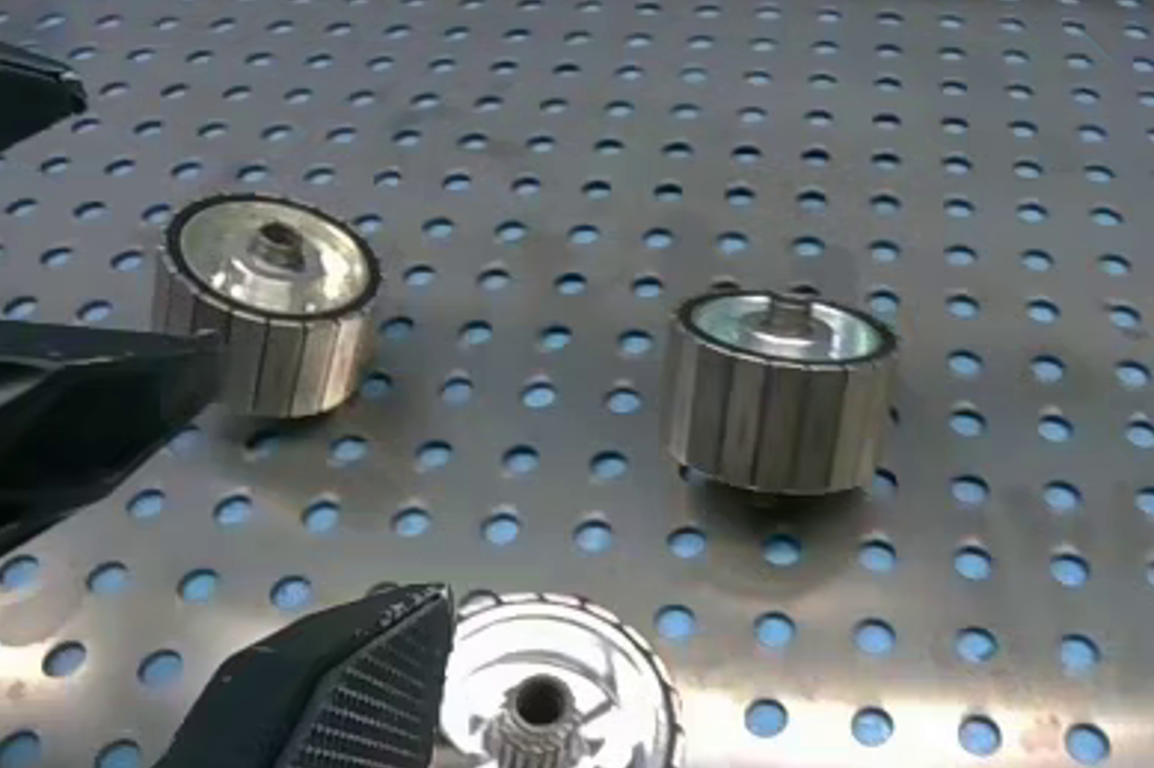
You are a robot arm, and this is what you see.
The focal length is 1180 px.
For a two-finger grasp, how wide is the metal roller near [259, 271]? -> 3.5 centimeters
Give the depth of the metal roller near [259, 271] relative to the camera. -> 20.4 centimeters
